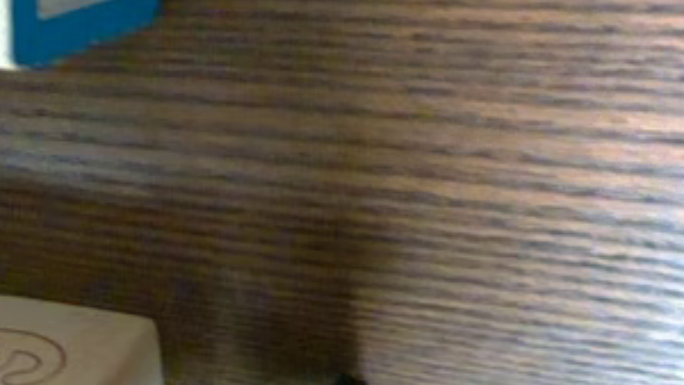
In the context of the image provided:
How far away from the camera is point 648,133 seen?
0.260ft

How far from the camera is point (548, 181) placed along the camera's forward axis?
8.3 cm

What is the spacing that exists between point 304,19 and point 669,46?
3.5cm

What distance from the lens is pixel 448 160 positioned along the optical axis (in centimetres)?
8.4

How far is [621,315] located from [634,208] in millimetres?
13

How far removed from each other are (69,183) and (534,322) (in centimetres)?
6.0

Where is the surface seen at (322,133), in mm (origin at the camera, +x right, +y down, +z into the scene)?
(-2, -7, 85)

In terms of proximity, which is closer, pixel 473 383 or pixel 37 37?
pixel 37 37

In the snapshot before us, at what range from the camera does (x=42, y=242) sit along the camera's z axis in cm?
9.7

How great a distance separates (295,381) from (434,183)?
33mm

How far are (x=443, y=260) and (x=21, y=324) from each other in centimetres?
5.5

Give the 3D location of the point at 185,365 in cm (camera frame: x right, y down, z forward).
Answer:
(-2.2, 2.4, 10.0)

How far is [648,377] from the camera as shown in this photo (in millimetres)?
89

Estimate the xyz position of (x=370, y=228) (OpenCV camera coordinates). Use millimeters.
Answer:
(3, 4, 88)

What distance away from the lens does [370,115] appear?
8.3 cm

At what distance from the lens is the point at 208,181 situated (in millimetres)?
89

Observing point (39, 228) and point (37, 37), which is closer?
point (37, 37)

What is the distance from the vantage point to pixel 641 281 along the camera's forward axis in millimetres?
85

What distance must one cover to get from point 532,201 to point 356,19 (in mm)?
27

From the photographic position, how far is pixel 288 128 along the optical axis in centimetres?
8.5
